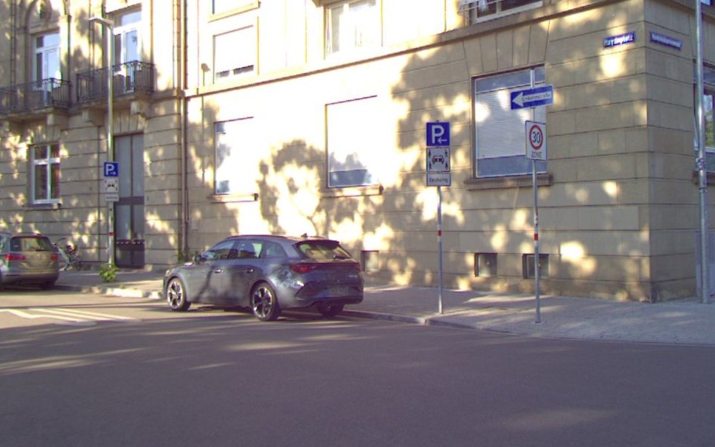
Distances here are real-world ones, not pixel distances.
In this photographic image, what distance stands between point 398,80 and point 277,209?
507 cm

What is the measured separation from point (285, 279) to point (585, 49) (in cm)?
712

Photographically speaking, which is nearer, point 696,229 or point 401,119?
point 696,229

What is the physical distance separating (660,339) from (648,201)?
4.09 metres

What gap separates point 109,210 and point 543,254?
1553 cm

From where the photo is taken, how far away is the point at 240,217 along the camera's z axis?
21.0 m

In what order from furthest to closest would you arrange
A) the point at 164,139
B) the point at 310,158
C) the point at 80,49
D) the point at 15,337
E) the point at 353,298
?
the point at 80,49 > the point at 164,139 > the point at 310,158 > the point at 353,298 > the point at 15,337

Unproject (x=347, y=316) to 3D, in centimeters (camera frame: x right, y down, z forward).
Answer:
(-18, 153, 1269)

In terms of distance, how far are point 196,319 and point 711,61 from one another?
37.3 ft

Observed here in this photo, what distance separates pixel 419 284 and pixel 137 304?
6142mm

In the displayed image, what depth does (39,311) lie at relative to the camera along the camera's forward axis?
517 inches

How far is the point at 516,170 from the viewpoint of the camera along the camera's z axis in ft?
50.0

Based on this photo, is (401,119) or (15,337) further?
(401,119)

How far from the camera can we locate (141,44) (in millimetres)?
23337

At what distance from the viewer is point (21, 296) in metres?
16.9

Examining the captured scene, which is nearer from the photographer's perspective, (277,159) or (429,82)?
(429,82)

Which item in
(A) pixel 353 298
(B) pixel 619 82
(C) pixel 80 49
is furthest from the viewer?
(C) pixel 80 49

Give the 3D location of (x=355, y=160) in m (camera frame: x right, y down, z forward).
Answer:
(-0.07, -1.53, 18.41)

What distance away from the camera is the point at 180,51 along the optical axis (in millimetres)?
22341

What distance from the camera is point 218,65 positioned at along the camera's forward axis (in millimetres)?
21609

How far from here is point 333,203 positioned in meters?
18.7

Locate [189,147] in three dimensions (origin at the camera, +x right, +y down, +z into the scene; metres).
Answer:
(-5.22, -2.26, 22.38)

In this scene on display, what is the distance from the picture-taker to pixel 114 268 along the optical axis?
2430 centimetres
